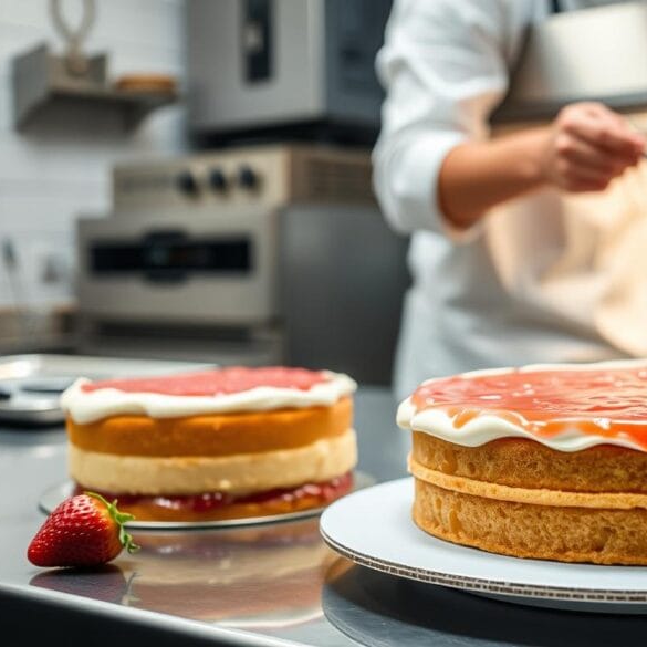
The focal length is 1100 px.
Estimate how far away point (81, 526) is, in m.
0.679
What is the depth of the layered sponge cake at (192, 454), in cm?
84.7
